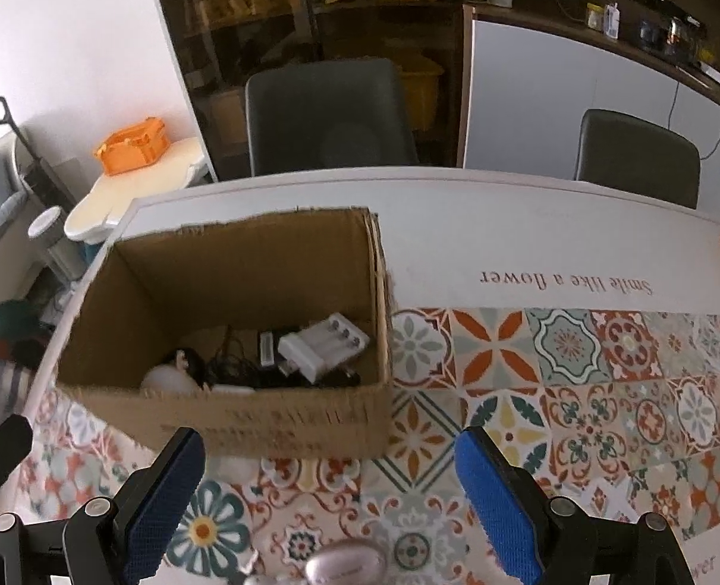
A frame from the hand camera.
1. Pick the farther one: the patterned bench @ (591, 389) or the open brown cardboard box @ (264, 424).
The patterned bench is further.
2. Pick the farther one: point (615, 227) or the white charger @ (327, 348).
Point (615, 227) is further.
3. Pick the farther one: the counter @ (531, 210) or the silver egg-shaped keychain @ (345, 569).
The counter is further.
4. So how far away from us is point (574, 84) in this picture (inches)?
Roughly 30.7 inches from the viewpoint.
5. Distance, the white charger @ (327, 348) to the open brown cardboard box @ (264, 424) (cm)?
I get 12.0 centimetres.
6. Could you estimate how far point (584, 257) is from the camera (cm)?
Its depth is about 44.6 centimetres.
